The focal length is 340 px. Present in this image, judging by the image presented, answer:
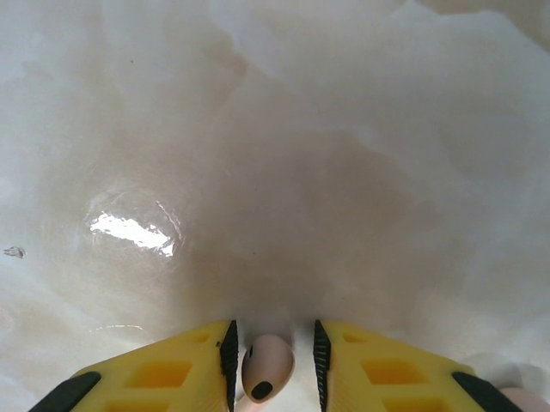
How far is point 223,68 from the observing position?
0.234 feet

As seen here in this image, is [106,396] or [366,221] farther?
[366,221]

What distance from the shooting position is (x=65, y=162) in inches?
3.12

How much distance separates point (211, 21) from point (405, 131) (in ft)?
0.154

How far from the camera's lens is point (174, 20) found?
69 mm

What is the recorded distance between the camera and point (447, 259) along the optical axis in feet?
0.275

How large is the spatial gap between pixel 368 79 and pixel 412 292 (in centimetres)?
5.4

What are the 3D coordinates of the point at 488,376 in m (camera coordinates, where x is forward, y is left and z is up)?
(0.095, -0.061, -0.047)

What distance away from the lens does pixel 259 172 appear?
78mm

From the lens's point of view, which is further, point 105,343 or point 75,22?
point 105,343

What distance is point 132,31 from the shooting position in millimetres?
70

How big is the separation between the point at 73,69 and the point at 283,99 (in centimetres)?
4.6

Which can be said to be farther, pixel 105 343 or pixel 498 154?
pixel 105 343

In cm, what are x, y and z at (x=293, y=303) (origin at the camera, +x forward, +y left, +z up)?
(8.9, -0.5, -2.5)

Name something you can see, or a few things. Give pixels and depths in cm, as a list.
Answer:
- pale pink earbud (267, 365): 8.5 cm

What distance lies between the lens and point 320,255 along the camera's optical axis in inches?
3.33

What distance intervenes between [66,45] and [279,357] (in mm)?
87

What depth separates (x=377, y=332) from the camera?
0.300 feet
